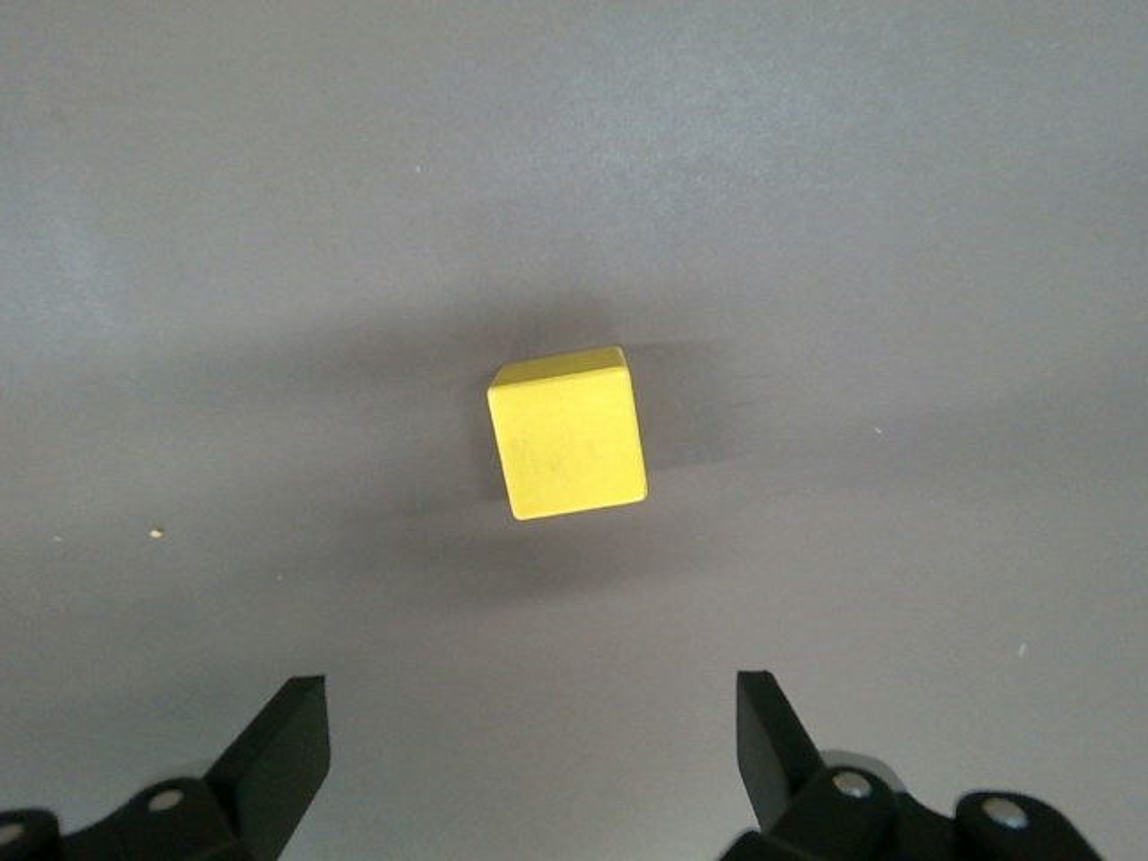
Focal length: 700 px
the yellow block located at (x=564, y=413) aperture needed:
5 cm
